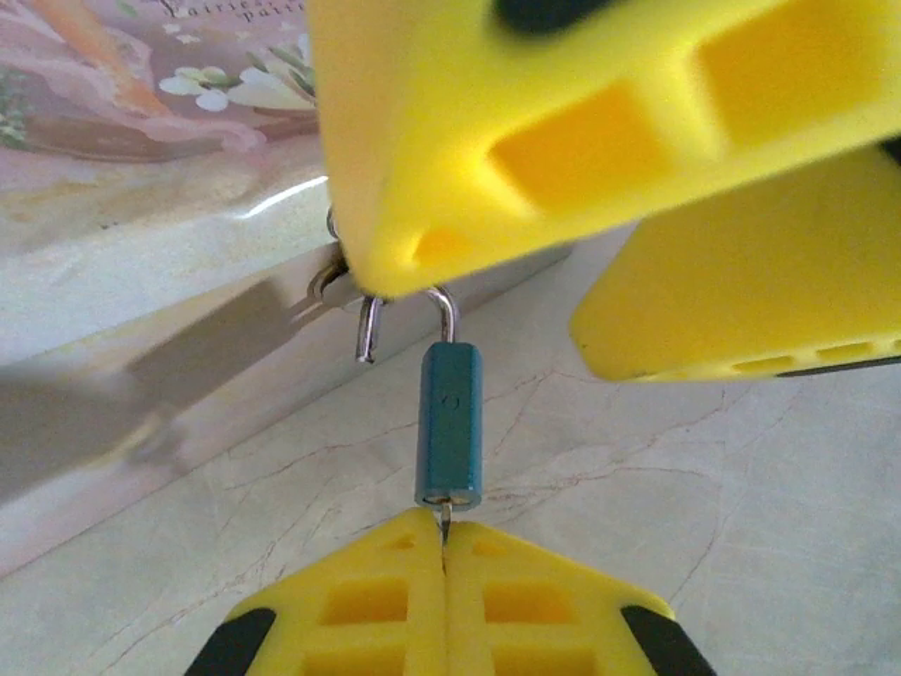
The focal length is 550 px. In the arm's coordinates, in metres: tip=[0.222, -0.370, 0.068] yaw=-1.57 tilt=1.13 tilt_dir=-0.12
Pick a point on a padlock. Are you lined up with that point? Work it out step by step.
Padlock: at (451, 423)
Going straight down, the gripper lands at: (447, 549)
Gap right in the image ~ -0.002 m
Gap up in the image ~ 0.017 m
Image right, in the arm's axes = (cos(yaw), sin(yaw)) = (cos(-1.57), sin(-1.57)) = (0.001, -1.000)
Image up, in the arm's axes = (-sin(yaw), cos(yaw)) = (1.000, 0.001)
Move = gap right * image right + gap up * image up = -0.002 * (0.001, -1.000) + 0.017 * (1.000, 0.001) = (0.017, 0.002) m
Goal = tip + move = (0.222, -0.370) + (0.017, 0.002) = (0.239, -0.368) m
Distance to move = sqrt(0.017**2 + 0.002**2) = 0.017 m
Lined up (within 0.02 m)? 0.017 < 0.02, so yes
